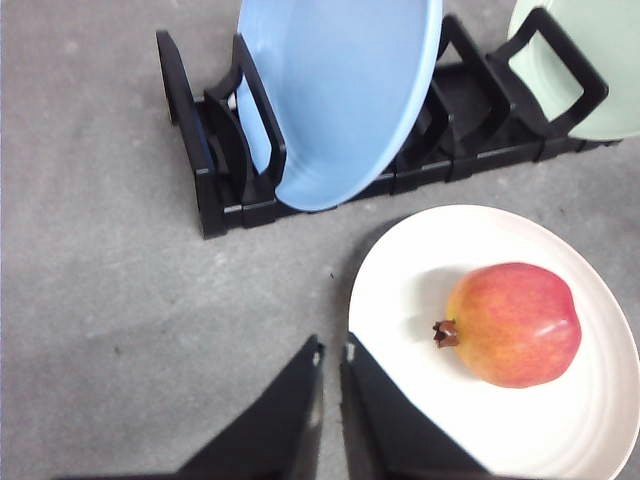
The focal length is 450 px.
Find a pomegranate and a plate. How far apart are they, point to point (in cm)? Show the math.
Pomegranate: at (515, 323), depth ≈ 26.2 cm
Plate: at (420, 269), depth ≈ 34.2 cm
Difference in the image plane ≈ 4.6 cm
Depth difference = 34.2 − 26.2 = 8.0 cm
Distance = √(difference in the image plane² + depth difference²) = √(4.6² + 8.0²) = 9.2 cm
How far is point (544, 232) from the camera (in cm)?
35.3
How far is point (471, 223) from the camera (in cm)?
35.5
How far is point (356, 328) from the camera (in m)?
0.294
